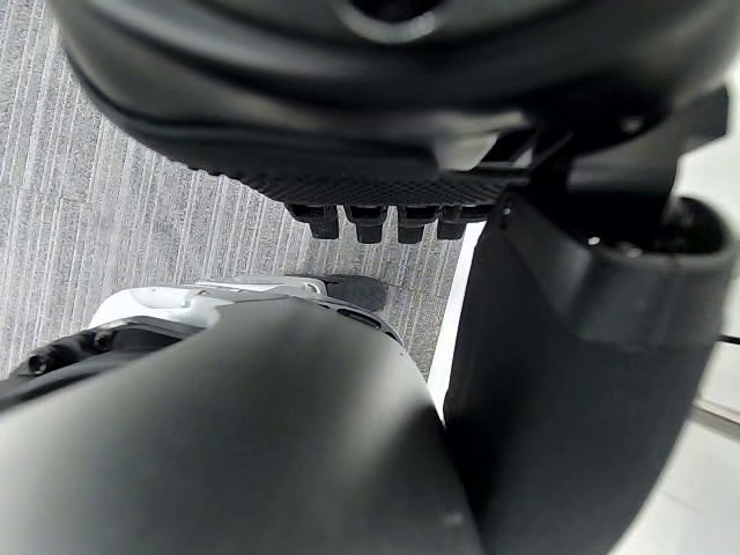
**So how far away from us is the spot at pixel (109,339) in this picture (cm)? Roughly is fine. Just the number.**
10

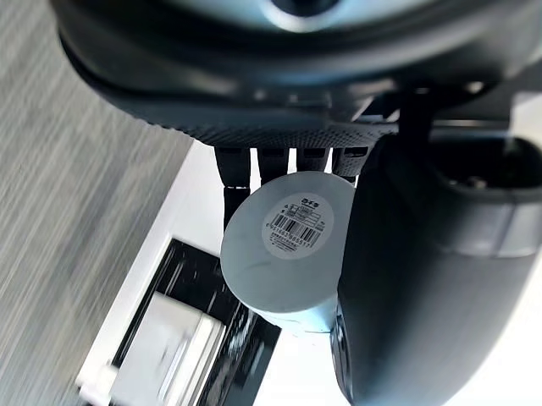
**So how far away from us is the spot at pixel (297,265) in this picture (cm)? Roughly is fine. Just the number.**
9

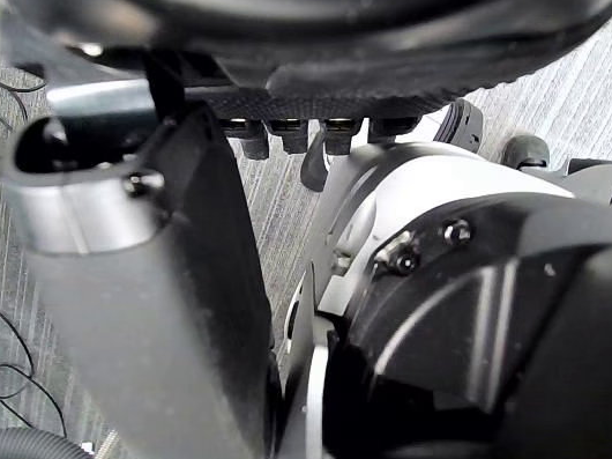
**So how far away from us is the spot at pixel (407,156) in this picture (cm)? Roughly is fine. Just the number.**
10

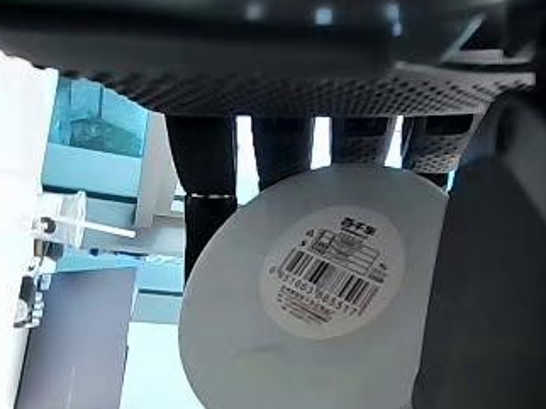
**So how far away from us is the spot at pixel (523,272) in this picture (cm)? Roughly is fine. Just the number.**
5

